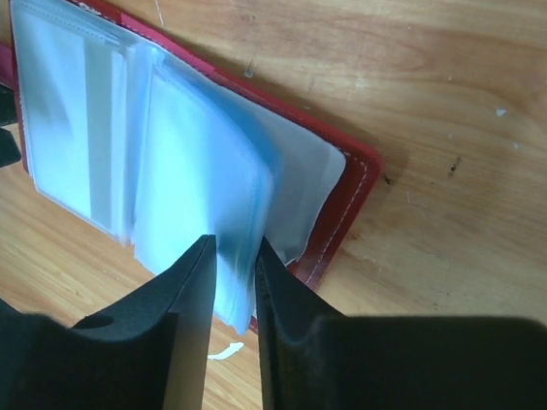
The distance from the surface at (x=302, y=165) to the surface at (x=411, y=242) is 4.0 cm.
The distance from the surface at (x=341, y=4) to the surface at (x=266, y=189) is 5.5 cm.
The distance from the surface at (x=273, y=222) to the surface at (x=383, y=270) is 3.9 cm.
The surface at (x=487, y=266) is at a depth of 12.0 cm.
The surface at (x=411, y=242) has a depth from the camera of 12.7 cm.
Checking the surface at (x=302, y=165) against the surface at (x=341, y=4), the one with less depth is the surface at (x=341, y=4).
